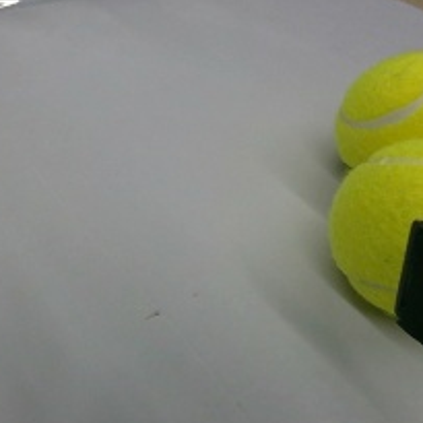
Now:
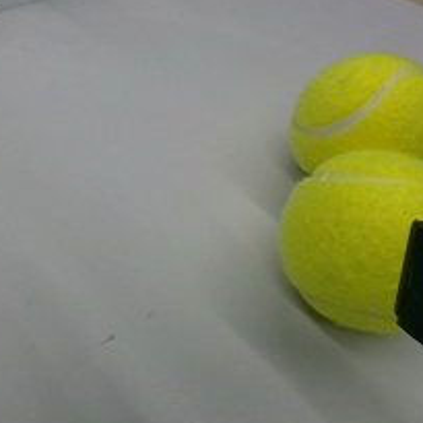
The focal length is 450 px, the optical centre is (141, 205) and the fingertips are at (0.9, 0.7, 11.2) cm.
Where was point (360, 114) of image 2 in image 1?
[415, 107]
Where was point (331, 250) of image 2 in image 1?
[391, 231]
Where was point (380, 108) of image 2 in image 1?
out of view
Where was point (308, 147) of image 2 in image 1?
[357, 141]
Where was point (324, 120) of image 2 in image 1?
[377, 112]
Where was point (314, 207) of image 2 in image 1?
[374, 189]
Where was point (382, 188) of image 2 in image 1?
out of view
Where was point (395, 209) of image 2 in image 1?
out of view
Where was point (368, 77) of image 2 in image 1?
out of view
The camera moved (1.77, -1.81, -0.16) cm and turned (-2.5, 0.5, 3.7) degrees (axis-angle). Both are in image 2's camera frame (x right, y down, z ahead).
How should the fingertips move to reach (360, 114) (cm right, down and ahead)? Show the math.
Match in image 1: (415, 107)
Lens distortion: small
Corrected for the turn = (415, 107) rotated by (2.5, -0.5, -3.7) degrees = (405, 69)
Disparity in x = 405 - 360 = 45 px
Pixels from centre = 405 - 141 = 264 px
Depth = (focal length * move right - pixels from centre * move ahead) / disparity = (450 * 1.77 - 264 * (-0.16)) / 45 = (796.5 - (-42.24)) / 45 = 838.74 / 45 = 18.6 cm
Right of the camera = (x - centre x) * depth / focal length = (360 - 141) * 18.6 / 450 = 9.1 cm
Down from the camera = (y - centre y) * depth / focal length = (114 - 205) * 18.6 / 450 = -3.8 cm
From the fingertips = (right, down, depth) - fingertips = (9.1, -3.8, 18.6) - (0.9, 0.7, 11.2) = (8.2, -4.5, 7.4) cm
Is that point where the fingertips would close? no
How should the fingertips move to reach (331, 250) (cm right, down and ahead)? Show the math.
Match in image 1: (391, 231)
Lens distortion: small
Corrected for the turn = (391, 231) rotated by (2.5, -0.5, -3.7) degrees = (386, 195)
Disparity in x = 386 - 331 = 55 px
Pixels from centre = 386 - 141 = 245 px
Depth = (focal length * move right - pixels from centre * move ahead) / disparity = (450 * 1.77 - 245 * (-0.16)) / 55 = (796.5 - (-39.2)) / 55 = 835.7 / 55 = 15.2 cm
Right of the camera = (x - centre x) * depth / focal length = (331 - 141) * 15.2 / 450 = 6.4 cm
Down from the camera = (y - centre y) * depth / focal length = (250 - 205) * 15.2 / 450 = 1.5 cm
From the fingertips = (right, down, depth) - fingertips = (6.4, 1.5, 15.2) - (0.9, 0.7, 11.2) = (5.5, 0.8, 4.0) cm
Is that point where the fingertips would close? no
